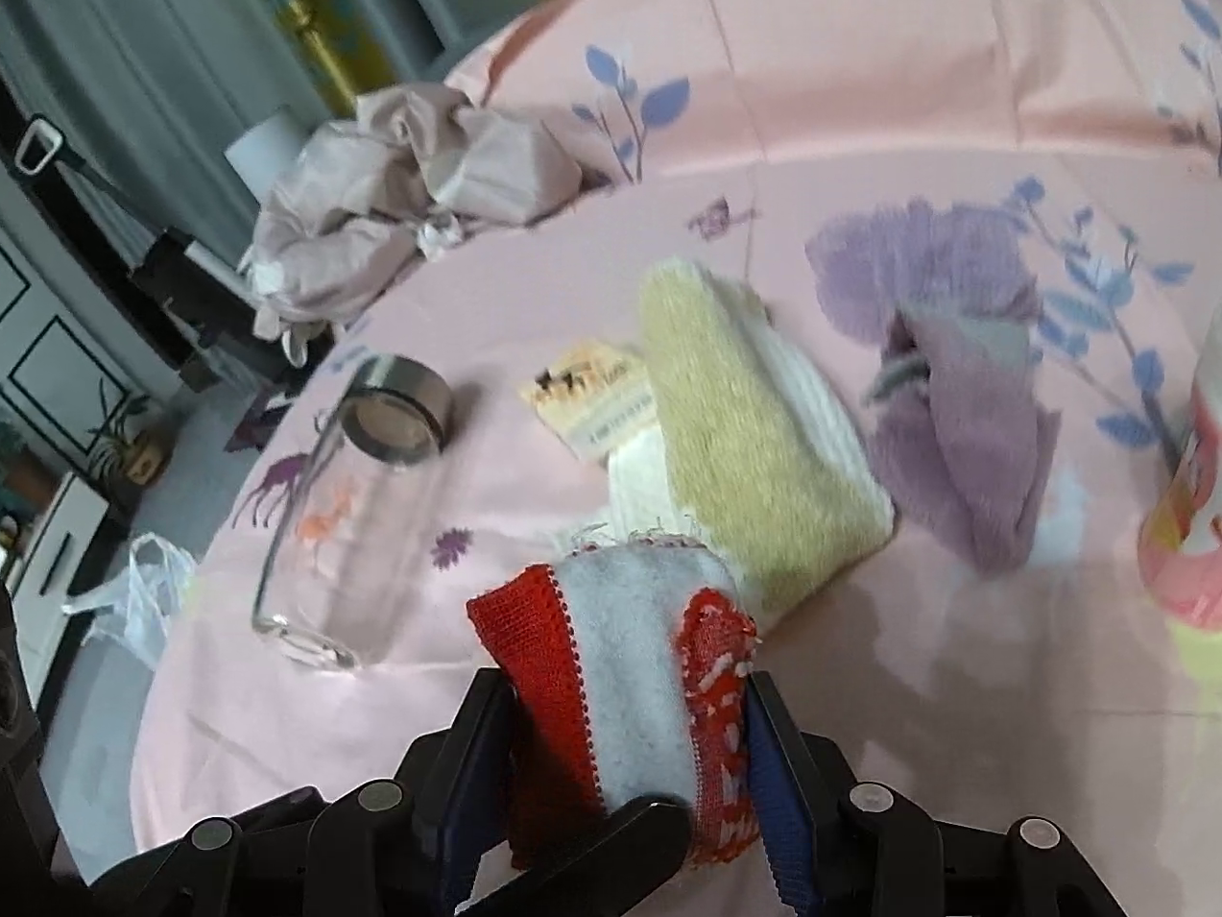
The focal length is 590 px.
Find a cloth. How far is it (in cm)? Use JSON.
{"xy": [624, 648], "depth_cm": 9.8}
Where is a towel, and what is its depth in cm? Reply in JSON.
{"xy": [752, 462], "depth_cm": 19.1}
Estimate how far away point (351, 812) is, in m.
0.070
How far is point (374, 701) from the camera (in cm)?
24.3
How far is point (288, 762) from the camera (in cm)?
23.8
